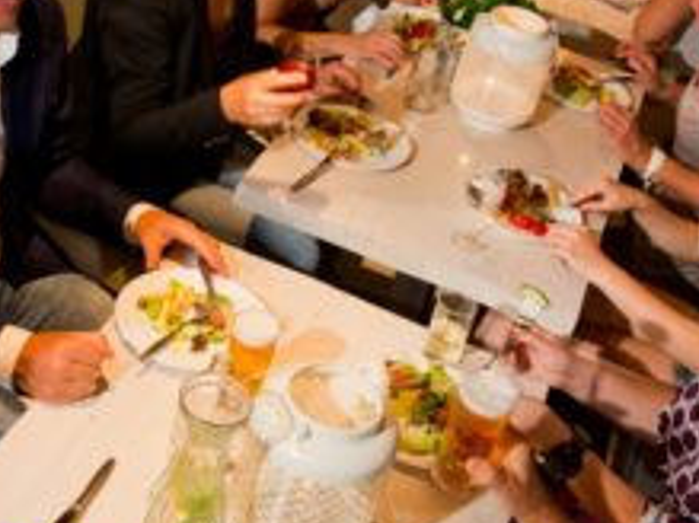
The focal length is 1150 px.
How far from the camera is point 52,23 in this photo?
214 cm

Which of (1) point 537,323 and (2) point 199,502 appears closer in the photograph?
(2) point 199,502

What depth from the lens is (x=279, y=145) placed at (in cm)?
233

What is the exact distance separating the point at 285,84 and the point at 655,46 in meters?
1.63

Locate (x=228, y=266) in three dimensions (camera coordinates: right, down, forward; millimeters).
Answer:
(-210, 6, 1972)

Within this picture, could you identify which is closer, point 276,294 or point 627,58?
point 276,294

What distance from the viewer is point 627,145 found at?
2.75 meters

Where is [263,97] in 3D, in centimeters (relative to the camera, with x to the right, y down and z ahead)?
(-17, -32, 220)

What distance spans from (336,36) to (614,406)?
1.24 meters

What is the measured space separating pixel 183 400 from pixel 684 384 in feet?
3.83

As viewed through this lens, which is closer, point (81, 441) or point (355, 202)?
point (81, 441)

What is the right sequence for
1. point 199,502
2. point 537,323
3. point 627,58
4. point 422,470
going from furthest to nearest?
point 627,58, point 537,323, point 422,470, point 199,502

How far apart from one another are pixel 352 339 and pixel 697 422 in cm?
63

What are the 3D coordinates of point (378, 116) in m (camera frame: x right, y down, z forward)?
(0.06, -0.33, 2.57)

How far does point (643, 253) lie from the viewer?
2911 mm

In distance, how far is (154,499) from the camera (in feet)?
4.64

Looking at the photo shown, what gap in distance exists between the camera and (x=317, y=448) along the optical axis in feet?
4.53

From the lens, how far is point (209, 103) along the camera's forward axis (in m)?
2.31

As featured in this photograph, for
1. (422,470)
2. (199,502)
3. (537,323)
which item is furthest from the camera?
(537,323)

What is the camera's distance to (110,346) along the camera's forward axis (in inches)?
67.8

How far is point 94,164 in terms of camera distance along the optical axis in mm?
2450

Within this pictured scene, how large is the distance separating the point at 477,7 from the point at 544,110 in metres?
0.39

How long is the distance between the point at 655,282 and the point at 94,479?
1.73 metres
